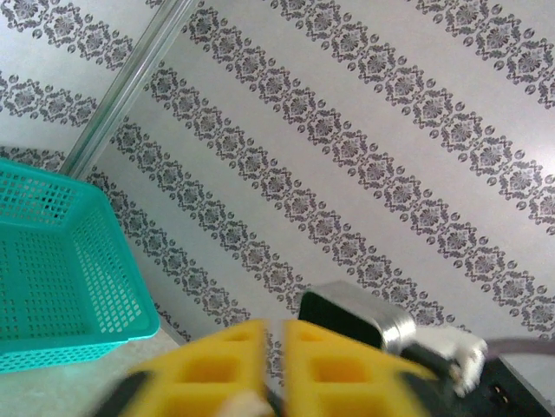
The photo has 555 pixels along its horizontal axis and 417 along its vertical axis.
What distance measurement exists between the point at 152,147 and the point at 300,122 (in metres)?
0.308

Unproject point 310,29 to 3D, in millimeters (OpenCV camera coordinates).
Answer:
(66, -313, 586)

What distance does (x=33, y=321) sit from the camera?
1.578 feet

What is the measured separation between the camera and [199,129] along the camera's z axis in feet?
2.173

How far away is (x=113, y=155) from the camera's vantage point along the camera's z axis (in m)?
0.720

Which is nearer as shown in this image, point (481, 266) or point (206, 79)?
point (481, 266)

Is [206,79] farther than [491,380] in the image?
Yes

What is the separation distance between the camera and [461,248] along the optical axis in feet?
1.861

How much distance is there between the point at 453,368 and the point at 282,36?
1.974 feet

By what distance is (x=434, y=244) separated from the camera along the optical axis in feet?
1.896

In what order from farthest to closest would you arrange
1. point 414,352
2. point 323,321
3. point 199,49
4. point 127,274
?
point 199,49 → point 127,274 → point 323,321 → point 414,352

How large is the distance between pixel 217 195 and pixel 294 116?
0.211m

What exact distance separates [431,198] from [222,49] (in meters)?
0.458

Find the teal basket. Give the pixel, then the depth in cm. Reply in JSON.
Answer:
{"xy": [61, 261], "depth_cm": 59.7}

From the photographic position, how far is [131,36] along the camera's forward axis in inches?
24.27

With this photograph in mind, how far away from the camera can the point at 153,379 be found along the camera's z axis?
0.062 metres

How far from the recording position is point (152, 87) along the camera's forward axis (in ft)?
2.221

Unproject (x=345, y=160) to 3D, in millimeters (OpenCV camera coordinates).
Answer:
(129, -89, 599)
